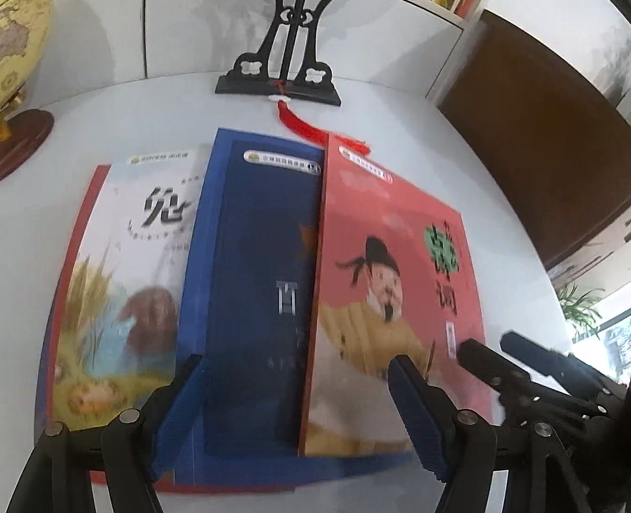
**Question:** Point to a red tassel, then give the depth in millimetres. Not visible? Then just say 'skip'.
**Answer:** x=300, y=125, 279 millimetres

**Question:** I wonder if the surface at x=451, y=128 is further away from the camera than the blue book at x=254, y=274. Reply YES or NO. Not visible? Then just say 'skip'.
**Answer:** YES

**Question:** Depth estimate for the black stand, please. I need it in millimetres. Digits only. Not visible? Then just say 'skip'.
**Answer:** 304

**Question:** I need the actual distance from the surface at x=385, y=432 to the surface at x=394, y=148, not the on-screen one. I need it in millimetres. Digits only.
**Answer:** 295

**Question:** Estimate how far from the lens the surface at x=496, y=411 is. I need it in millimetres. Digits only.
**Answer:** 169

